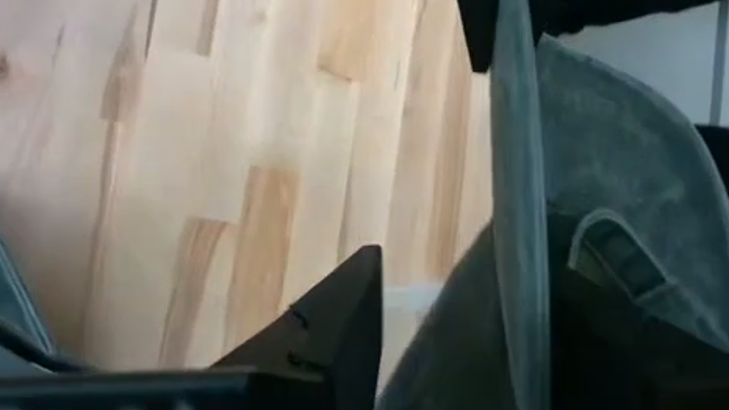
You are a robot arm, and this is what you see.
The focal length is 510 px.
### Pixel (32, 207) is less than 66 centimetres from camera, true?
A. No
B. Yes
B.

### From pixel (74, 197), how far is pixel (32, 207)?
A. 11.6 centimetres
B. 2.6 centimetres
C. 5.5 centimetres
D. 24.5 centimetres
B.

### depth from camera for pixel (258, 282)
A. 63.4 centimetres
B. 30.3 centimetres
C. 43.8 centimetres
C.

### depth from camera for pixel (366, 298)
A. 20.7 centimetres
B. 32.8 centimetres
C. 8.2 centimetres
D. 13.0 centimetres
C.

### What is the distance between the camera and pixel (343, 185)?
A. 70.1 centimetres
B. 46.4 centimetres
B.

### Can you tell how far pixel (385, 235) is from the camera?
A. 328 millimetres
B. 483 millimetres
B.

